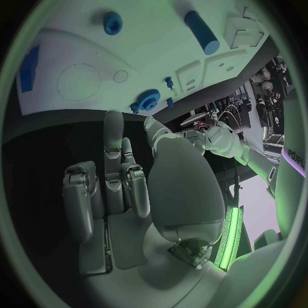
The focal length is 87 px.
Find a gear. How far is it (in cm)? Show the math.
Position in the image: (148, 100)
Edges: (138, 105), (160, 94)
Size in the image = √((160 − 138)² + (105 − 94)²) = 25 px
Real size ≈ 5.8 cm
Distance = focal length × real size ÷ size in the image = 87 × 5.8 ÷ 25 = 20.2 cm
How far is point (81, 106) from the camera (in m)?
0.12
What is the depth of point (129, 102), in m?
0.20
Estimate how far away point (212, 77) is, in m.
0.17
